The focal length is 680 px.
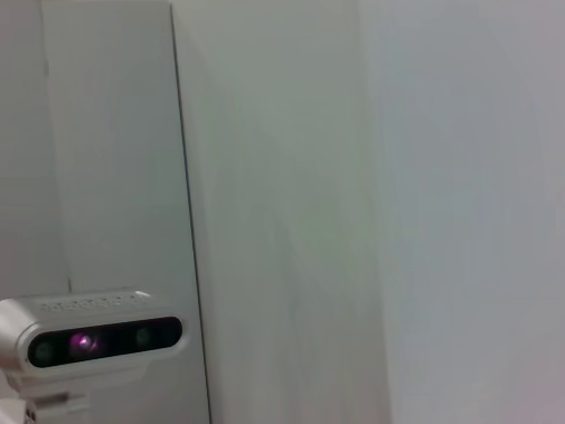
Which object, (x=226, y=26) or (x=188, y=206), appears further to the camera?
(x=188, y=206)

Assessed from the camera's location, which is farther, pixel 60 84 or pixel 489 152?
pixel 60 84

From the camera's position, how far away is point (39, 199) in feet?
4.83

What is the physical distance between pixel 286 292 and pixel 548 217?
24.17 inches

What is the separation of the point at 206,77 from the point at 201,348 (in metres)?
0.62

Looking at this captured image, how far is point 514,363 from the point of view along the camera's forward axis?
0.57 metres

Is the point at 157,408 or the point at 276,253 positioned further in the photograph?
the point at 157,408

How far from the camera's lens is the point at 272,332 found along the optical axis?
1168mm

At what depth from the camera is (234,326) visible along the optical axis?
1.35m

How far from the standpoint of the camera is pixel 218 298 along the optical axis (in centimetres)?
144.6

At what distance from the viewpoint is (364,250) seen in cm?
84.6

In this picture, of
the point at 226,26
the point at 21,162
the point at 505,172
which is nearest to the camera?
the point at 505,172

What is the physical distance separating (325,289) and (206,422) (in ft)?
2.47

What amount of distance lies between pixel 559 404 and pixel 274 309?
658mm

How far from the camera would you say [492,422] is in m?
0.61

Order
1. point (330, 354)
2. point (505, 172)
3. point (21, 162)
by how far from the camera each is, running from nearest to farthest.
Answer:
point (505, 172)
point (330, 354)
point (21, 162)

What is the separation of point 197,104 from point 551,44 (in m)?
1.00

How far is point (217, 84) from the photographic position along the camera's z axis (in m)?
1.30

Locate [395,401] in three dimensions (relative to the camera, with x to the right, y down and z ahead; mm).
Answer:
(127, 212, 760)

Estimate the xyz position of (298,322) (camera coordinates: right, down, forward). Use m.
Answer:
(0.025, 0.174, 1.060)

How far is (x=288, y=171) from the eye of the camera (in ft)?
3.42

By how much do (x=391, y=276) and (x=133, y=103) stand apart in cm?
93.6

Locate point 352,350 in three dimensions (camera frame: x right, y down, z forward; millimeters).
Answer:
(93, 184, 895)
